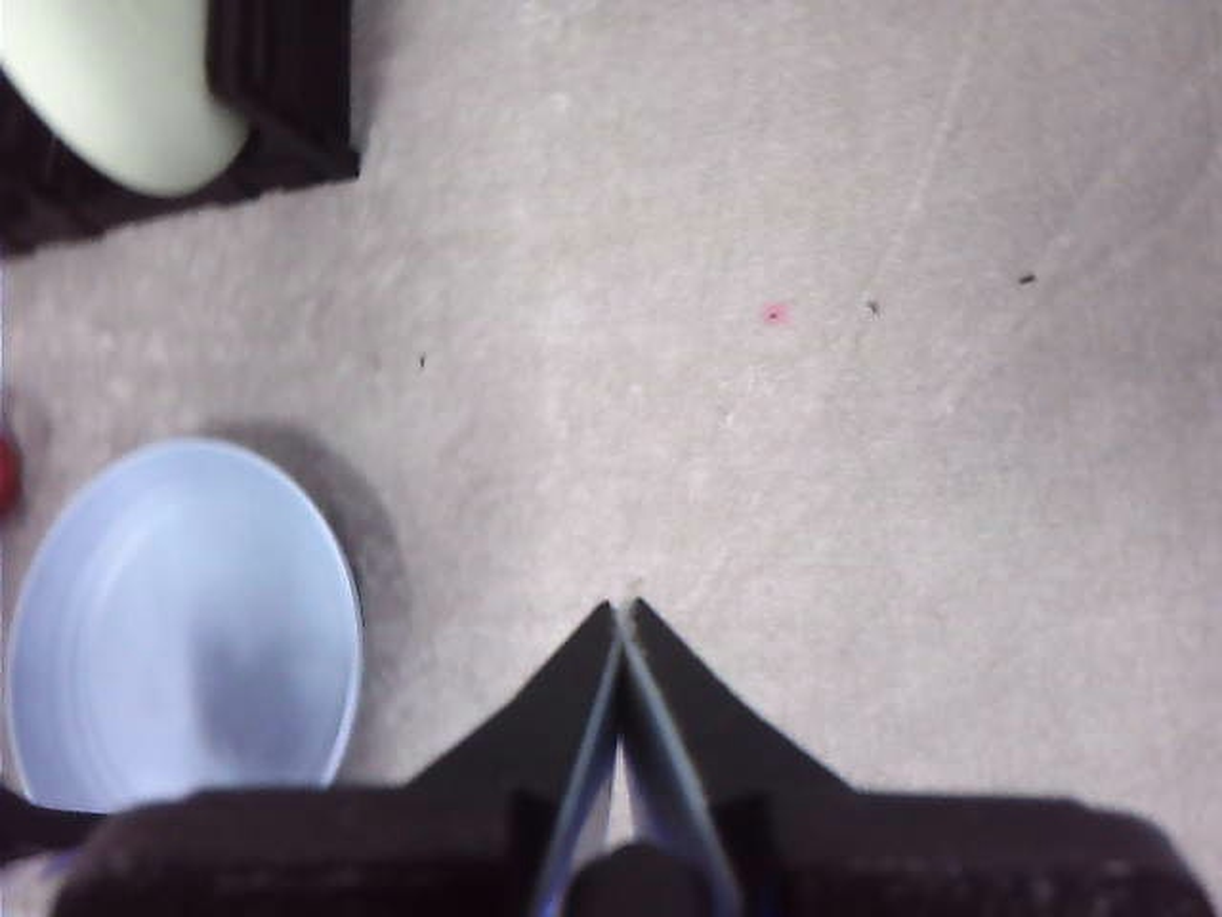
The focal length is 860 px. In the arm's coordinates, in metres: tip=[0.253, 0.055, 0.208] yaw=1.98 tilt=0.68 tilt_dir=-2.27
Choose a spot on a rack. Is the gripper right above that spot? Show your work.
Rack: at (287, 77)
Spot straight below the gripper: (803, 644)
Offset right in the picture ≈ -0.211 m
Offset up in the picture ≈ 0.243 m
Picture right, in the arm's axes = (cos(yaw), sin(yaw)) = (cos(1.98), sin(1.98)) = (-0.398, 0.917)
Picture up, in the arm's axes = (-sin(yaw), cos(yaw)) = (-0.917, -0.398)
Move = offset right × picture right + offset up × picture up = -0.211 × (-0.398, 0.917) + 0.243 × (-0.917, -0.398) = (-0.139, -0.290) m
New position = tip + move = (0.253, 0.055) + (-0.139, -0.290) = (0.114, -0.235) m
Distance to move = √((-0.139)² + (-0.290)²) = 0.322 m
Lined up (within 0.02 m)? 0.322 ≥ 0.02, so no
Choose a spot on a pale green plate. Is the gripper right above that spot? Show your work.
Pale green plate: at (115, 86)
Spot straight below the gripper: (803, 644)
Offset right in the picture ≈ -0.217 m
Offset up in the picture ≈ 0.189 m
Picture right, in the arm's axes = (cos(yaw), sin(yaw)) = (cos(1.98), sin(1.98)) = (-0.398, 0.917)
Picture up, in the arm's axes = (-sin(yaw), cos(yaw)) = (-0.917, -0.398)
Move = offset right × picture right + offset up × picture up = -0.217 × (-0.398, 0.917) + 0.189 × (-0.917, -0.398) = (-0.087, -0.274) m
New position = tip + move = (0.253, 0.055) + (-0.087, -0.274) = (0.166, -0.219) m
Distance to move = √((-0.087)² + (-0.274)²) = 0.287 m
Lined up (within 0.02 m)? 0.287 ≥ 0.02, so no
